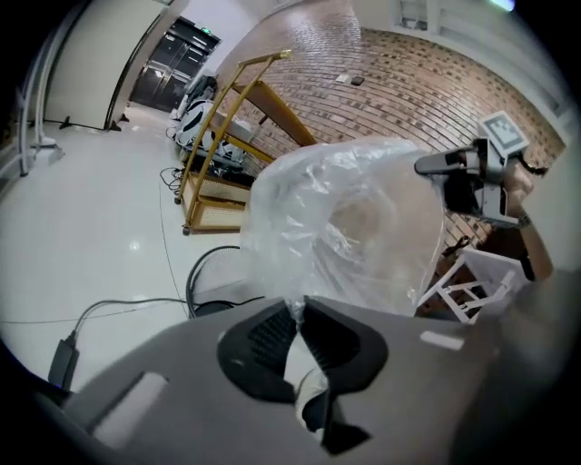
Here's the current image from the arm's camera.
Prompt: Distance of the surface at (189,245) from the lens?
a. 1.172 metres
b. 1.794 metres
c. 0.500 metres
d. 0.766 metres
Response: c

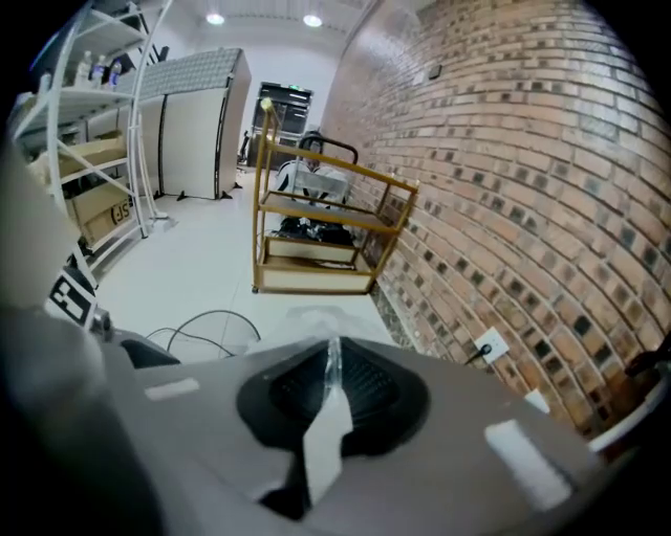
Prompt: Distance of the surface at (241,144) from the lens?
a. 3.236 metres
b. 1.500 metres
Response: a

